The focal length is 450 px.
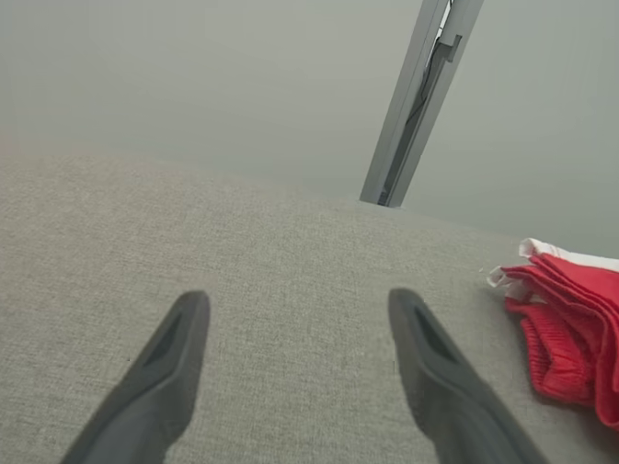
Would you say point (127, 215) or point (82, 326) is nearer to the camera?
point (82, 326)

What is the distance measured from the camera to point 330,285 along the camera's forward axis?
282 mm

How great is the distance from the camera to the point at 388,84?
657 millimetres

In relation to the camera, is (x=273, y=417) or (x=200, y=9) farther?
(x=200, y=9)

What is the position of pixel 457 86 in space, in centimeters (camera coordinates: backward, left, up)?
(-66.1, -21.1, 20.7)

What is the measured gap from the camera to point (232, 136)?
710 mm

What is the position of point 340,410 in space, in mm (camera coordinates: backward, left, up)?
(-200, -14, -82)

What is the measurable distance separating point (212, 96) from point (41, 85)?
0.265m

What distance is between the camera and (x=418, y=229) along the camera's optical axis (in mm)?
405

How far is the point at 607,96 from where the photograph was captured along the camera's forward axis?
0.645 meters

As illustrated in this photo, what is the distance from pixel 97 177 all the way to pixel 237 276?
165mm

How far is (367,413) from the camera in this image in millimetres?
201

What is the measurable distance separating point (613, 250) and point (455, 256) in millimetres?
553

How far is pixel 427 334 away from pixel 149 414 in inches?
2.03

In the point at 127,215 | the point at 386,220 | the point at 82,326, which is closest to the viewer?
the point at 82,326

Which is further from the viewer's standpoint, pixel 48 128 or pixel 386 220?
pixel 48 128

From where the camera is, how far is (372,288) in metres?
0.290

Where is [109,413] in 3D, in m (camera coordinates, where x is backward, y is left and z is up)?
(-0.067, 0.031, -0.028)

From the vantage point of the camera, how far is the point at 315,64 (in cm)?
65.1

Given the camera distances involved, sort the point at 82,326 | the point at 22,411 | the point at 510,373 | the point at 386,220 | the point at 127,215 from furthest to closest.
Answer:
the point at 386,220, the point at 127,215, the point at 510,373, the point at 82,326, the point at 22,411

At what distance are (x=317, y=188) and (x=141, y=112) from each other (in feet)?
0.975

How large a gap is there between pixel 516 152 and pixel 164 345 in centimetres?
71.5

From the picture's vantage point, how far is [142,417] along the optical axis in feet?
0.220
